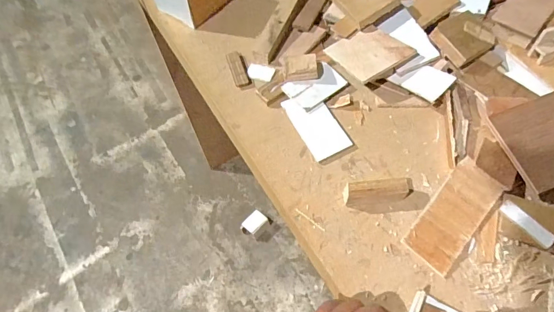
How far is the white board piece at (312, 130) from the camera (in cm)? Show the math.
Edges: (292, 99), (330, 157)
Actual size ≈ 8.9 cm
Size in pixels = sqrt((330 - 292)^2 + (157 - 99)^2) = 69 px
Focal length ≈ 380 px
Distance = focal length * actual size / size in pixels = 380 * 8.9 / 69 = 49.0 cm
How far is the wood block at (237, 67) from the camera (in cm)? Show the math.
Edges: (232, 52), (244, 87)
Actual size ≈ 5.3 cm
Size in pixels = sqrt((244 - 232)^2 + (87 - 52)^2) = 37 px
Distance = focal length * actual size / size in pixels = 380 * 5.3 / 37 = 54.4 cm
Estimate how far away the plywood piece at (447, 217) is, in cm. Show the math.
Edges: (484, 172), (422, 259)
Actual size ≈ 11.6 cm
Size in pixels = sqrt((484 - 422)^2 + (259 - 172)^2) = 107 px
Distance = focal length * actual size / size in pixels = 380 * 11.6 / 107 = 41.2 cm
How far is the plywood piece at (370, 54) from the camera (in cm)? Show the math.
Edges: (323, 50), (416, 53)
Actual size ≈ 12.5 cm
Size in pixels = sqrt((416 - 323)^2 + (53 - 50)^2) = 93 px
Distance = focal length * actual size / size in pixels = 380 * 12.5 / 93 = 51.1 cm
